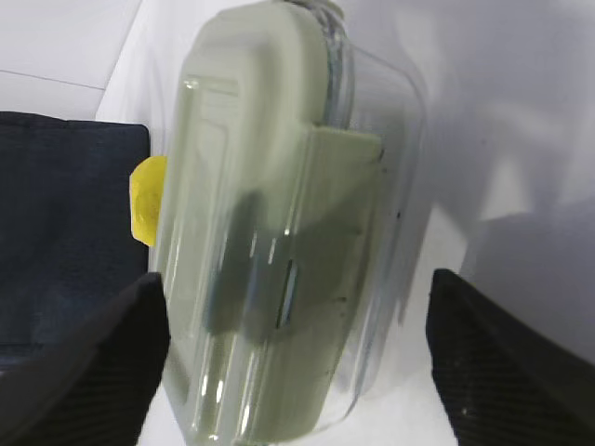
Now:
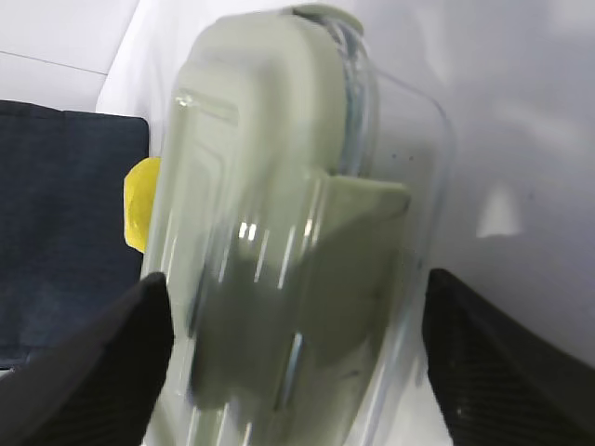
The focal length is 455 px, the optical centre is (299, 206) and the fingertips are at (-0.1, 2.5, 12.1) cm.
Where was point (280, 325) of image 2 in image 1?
[278, 256]
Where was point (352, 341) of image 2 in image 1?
[339, 270]
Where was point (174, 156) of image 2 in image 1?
[181, 138]
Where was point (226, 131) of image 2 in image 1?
[228, 103]
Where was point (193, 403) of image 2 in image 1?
[208, 330]
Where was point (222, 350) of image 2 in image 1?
[230, 285]
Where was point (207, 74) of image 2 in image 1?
[211, 59]
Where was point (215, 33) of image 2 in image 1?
[217, 25]
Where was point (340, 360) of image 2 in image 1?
[331, 292]
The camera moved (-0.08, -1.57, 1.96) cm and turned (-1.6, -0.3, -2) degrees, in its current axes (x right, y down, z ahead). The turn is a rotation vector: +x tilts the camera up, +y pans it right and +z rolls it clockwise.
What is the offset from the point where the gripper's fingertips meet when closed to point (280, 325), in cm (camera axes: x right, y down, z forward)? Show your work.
Same point in image 1: (278, 256)
Lens distortion: small
Corrected for the turn = (278, 256) rotated by (1.6, 0.3, 2) degrees = (279, 242)
Disparity in y = 242 - 325 = -83 px
Pixels from centre = 242 - 206 = 36 px
Depth = (focal length * move down - pixels from centre * move ahead) / disparity = (455 * (-1.57) - 36 * 1.96) / (-83) = (-714.35 - 70.56) / (-83) = -784.91 / (-83) = 9.5 cm
Right of the camera = (x - centre x) * depth / focal length = (280 - 299) * 9.5 / 455 = -0.4 cm
Down from the camera = (y - centre y) * depth / focal length = (325 - 206) * 9.5 / 455 = 2.5 cm
Offset = (right, down, depth) - fingertips = (-0.4, 2.5, 9.5) - (-0.1, 2.5, 12.1) = (-0.3, 0.0, -2.6) cm
Is that point where the fingertips would close? maybe
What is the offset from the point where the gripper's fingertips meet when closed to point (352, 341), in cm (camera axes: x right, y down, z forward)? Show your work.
Same point in image 1: (339, 270)
Lens distortion: small
Corrected for the turn = (339, 270) rotated by (1.6, 0.3, 2) degrees = (339, 259)
Disparity in y = 259 - 341 = -82 px
Pixels from centre = 259 - 206 = 53 px
Depth = (focal length * move down - pixels from centre * move ahead) / disparity = (455 * (-1.57) - 53 * 1.96) / (-82) = (-714.35 - 103.88) / (-82) = -818.23 / (-82) = 10.0 cm
Right of the camera = (x - centre x) * depth / focal length = (352 - 299) * 10.0 / 455 = 1.2 cm
Down from the camera = (y - centre y) * depth / focal length = (341 - 206) * 10.0 / 455 = 3.0 cm
Offset = (right, down, depth) - fingertips = (1.2, 3.0, 10.0) - (-0.1, 2.5, 12.1) = (1.3, 0.5, -2.1) cm
Is that point where the fingertips would close? yes
